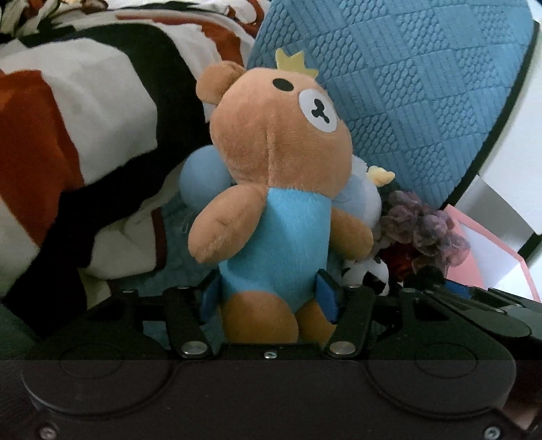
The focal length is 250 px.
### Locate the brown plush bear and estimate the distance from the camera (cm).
(x=274, y=237), 13.8 cm

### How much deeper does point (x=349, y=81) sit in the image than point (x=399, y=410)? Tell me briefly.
26.4 cm, approximately.

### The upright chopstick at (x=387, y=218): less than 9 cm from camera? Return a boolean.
This photo doesn't show any upright chopstick.

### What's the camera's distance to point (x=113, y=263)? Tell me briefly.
20.6 cm, roughly.

